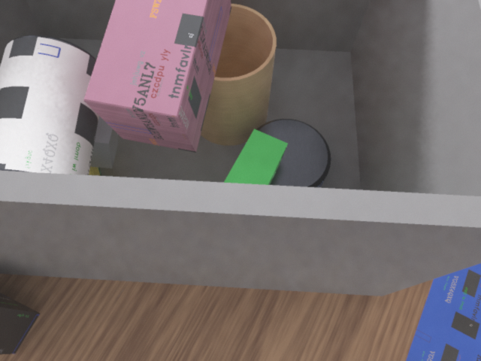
Pick the nearer of pixel 386,147 and the can at 46,107. Answer: The can at 46,107
70 cm: is pixel 327,182 farther than that from the camera? Yes or no? Answer: No
Quick one: depth of pixel 111,300? Answer: 35.2 cm
Which is the far one, pixel 236,24 or pixel 46,264? Answer: Pixel 236,24
I want to know how far pixel 283,66 is from the camera. Answer: 45.6 cm
Distance between pixel 58,116 and the can at 46,107 please Answer: 1.0 cm
